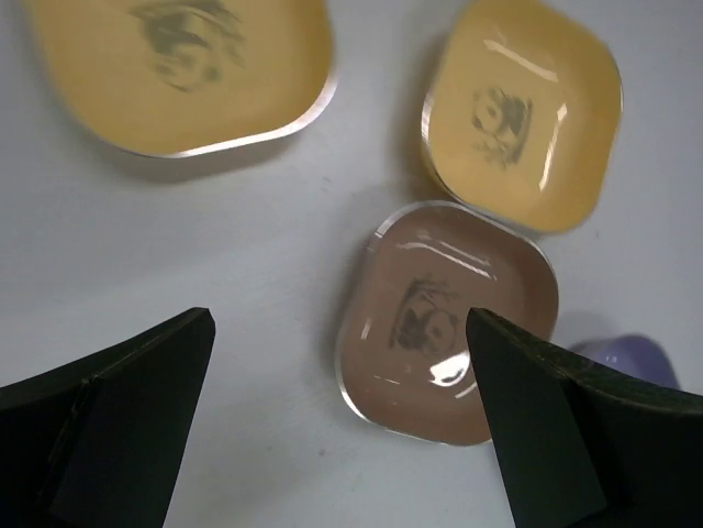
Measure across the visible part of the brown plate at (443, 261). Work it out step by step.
Real size ≈ 14.3 cm
Opposite edges: (399, 431), (489, 222)
Size in pixels = sqrt((489 - 399)^2 + (431 - 222)^2) = 228 px
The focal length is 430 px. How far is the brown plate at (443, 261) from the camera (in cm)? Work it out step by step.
Distance from the camera = focal length * real size / size in pixels = 430 * 14.3 / 228 = 27.0 cm
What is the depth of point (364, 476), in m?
0.290
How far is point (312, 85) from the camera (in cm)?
24.7
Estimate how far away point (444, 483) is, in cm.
31.1
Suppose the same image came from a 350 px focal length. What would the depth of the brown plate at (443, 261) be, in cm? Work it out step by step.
Distance from the camera = focal length * real size / size in pixels = 350 * 14.3 / 228 = 22.0 cm
